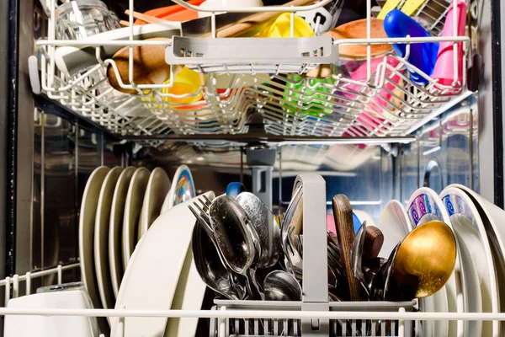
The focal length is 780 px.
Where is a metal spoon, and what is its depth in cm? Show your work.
Pixel: (236, 239)
Edges: (220, 196), (257, 296)
Size in the image = √((257 − 220)² + (296 − 196)²) = 107 px
True size ≈ 9.4 cm
Distance = focal length × true size ÷ size in the image = 780 × 9.4 ÷ 107 = 68.5 cm
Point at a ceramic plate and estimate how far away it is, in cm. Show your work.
Pixel: (89, 235)
Edges: (98, 168), (101, 329)
Size in the image = √((101 − 98)² + (329 − 168)²) = 161 px
True size ≈ 19.7 cm
Distance = focal length × true size ÷ size in the image = 780 × 19.7 ÷ 161 = 95.4 cm
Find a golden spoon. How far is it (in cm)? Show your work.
Pixel: (424, 260)
Edges: (405, 297), (444, 223)
Size in the image = √((444 − 405)² + (297 − 223)²) = 84 px
True size ≈ 7.2 cm
Distance = focal length × true size ÷ size in the image = 780 × 7.2 ÷ 84 = 66.9 cm
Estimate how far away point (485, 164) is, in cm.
84.4
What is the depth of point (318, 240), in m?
0.66
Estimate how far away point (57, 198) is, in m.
0.99
